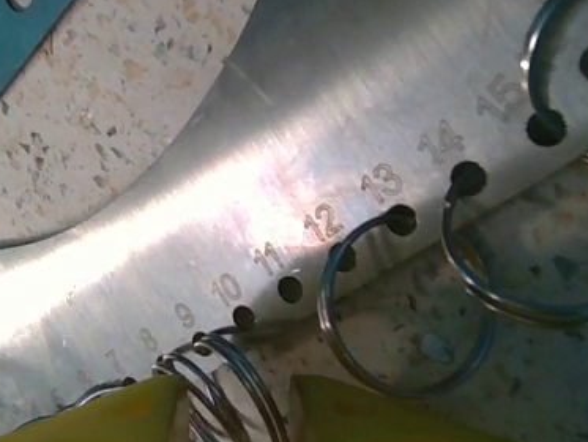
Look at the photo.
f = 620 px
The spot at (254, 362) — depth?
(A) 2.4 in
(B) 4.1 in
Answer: (B)
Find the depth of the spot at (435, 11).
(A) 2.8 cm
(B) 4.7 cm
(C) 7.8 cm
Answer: (C)
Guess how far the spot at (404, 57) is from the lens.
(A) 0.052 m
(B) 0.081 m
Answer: (B)
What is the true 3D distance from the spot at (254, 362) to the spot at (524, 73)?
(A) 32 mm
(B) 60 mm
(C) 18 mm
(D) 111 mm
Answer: (B)
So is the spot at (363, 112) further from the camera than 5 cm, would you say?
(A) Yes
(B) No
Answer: (A)
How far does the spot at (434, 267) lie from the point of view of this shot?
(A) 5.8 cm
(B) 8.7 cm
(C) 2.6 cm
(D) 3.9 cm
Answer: (B)
